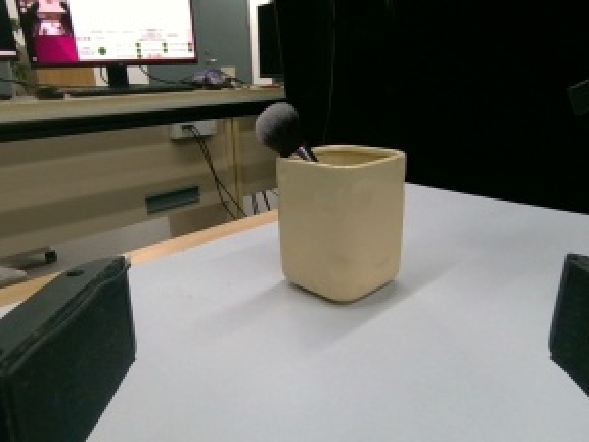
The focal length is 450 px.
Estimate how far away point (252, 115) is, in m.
1.671
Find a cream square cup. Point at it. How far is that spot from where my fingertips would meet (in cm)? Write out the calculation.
Where the fingertips would meet: pixel (330, 275), depth ≈ 11.4 cm
Cream square cup: pixel (342, 191), depth ≈ 31.0 cm
Forward = object depth - fingertip depth = 31.0 - 11.4 = 19.6 cm
Right of the fingertips ≈ 2.5 cm
Down from the fingertips ≈ -4.5 cm
Total distance = √(forward² + right² + down²) = √(19.6² + 2.5² + (-4.5)²) = 20.3 cm
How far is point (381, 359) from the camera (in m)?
0.281
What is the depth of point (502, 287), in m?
0.368
